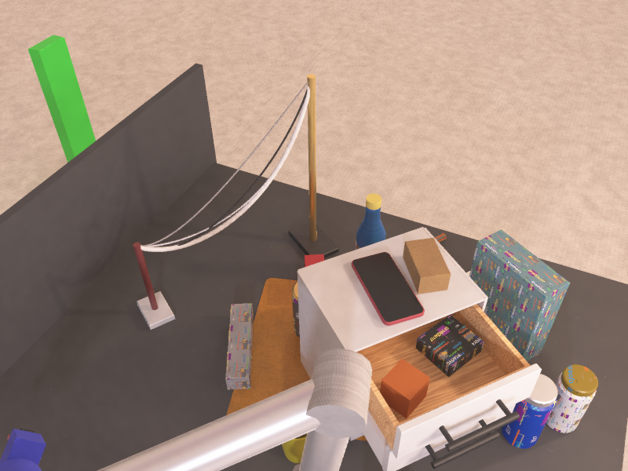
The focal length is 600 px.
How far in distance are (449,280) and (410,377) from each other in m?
0.171

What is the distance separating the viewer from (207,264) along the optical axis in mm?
1378

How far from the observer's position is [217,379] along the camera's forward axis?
1.156 metres

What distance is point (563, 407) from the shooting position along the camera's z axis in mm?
1022

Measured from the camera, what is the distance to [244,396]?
112.5 centimetres

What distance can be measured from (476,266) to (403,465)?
16.41 inches

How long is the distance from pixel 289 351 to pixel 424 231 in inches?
14.23

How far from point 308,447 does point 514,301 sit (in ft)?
1.773

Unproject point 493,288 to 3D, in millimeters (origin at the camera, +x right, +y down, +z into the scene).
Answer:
(340, 100, 1146)

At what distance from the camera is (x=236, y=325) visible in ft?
3.936

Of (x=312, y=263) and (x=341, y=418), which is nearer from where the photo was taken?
(x=341, y=418)

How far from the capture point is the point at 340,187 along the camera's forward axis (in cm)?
286.5

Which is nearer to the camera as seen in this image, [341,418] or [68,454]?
[341,418]

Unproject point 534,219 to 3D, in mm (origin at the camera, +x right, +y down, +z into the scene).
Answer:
(978, -72, 2688)

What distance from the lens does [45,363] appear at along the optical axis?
1185 mm

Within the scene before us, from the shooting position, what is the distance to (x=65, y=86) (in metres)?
2.512

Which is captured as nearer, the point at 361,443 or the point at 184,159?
the point at 361,443
